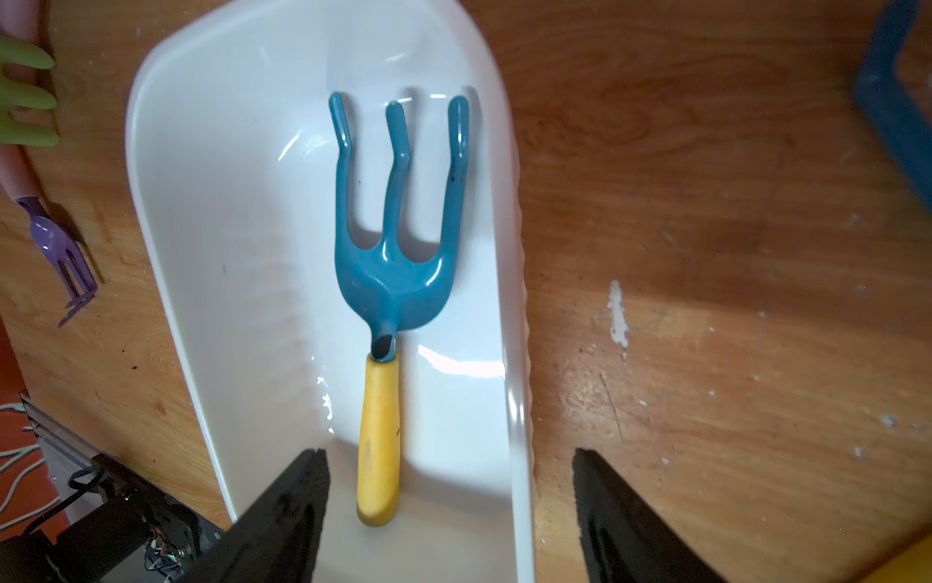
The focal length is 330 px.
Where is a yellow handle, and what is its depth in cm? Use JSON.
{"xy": [380, 432], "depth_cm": 17.6}
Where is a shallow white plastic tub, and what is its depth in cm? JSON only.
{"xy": [231, 142], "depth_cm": 16.3}
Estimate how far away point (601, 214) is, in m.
0.13
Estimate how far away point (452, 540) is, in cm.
19.6
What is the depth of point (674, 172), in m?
0.12
